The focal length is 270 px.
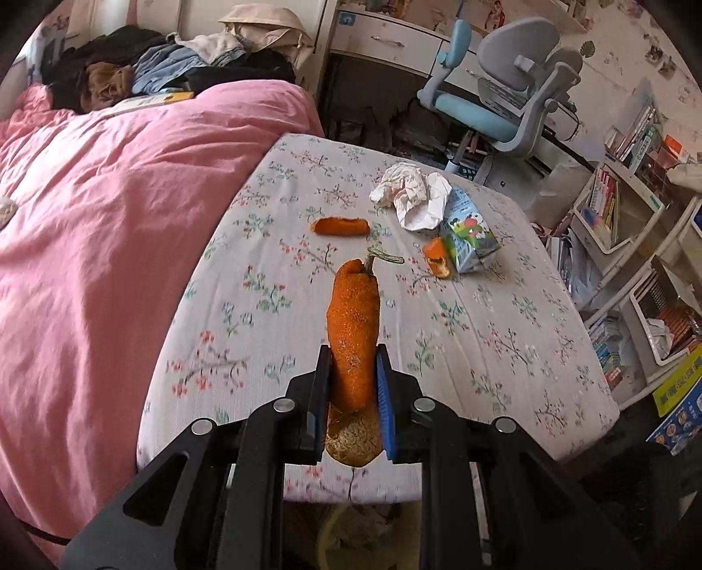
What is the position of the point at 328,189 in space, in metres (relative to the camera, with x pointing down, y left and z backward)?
(-0.124, 0.026, -0.334)

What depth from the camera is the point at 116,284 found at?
0.153m

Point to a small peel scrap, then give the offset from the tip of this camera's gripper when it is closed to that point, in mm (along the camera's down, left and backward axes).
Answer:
(437, 258), offset (-63, -95, -151)

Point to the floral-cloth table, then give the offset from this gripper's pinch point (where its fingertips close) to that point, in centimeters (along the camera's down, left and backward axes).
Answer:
(505, 351), offset (3.2, -15.7, -10.3)

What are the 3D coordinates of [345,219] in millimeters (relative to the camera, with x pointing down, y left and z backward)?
(-69, 4, -278)

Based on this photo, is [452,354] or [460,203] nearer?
[452,354]

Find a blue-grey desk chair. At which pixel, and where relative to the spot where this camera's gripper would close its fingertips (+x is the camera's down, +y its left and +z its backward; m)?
[505, 101], offset (-0.605, -0.482, -0.456)

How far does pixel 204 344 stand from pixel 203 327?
1.4 cm

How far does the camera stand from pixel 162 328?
0.170 m

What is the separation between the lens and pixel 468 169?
4.120 ft

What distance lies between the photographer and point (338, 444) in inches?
3.59

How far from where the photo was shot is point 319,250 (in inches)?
10.20

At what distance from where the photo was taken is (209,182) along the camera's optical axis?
0.261 metres

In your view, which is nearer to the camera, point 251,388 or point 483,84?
point 251,388

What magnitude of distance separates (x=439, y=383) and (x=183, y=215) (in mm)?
279

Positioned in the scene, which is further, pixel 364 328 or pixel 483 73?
pixel 483 73

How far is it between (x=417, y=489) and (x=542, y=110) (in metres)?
0.918

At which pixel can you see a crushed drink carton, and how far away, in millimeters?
(470, 236), 266 millimeters

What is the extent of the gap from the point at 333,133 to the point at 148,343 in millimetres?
1344

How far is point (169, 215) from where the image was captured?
0.212 metres

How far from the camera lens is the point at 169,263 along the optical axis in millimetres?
197

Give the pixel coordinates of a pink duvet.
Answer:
(110,210)
